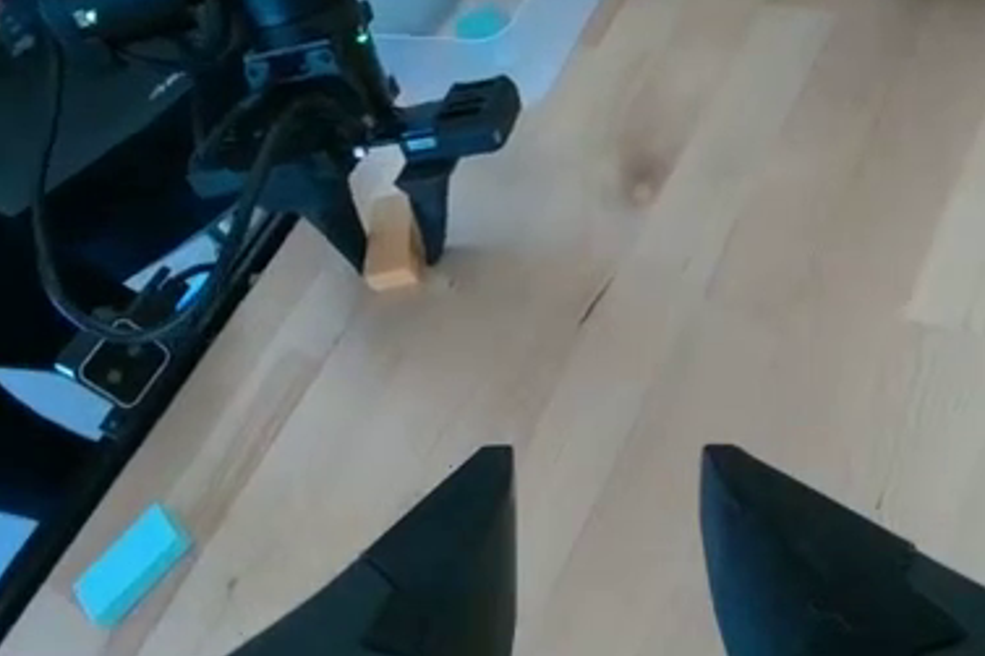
Query: A sideways reach starts at the wood block at column 393, row 265 and ends at the teal block at column 126, row 573. Which image direction is that, right or left?
Result: Left
Query: After an up-down flip of the picture, where would the wood block at column 393, row 265 sit relative to the teal block at column 126, row 573: right or left?
Result: Right
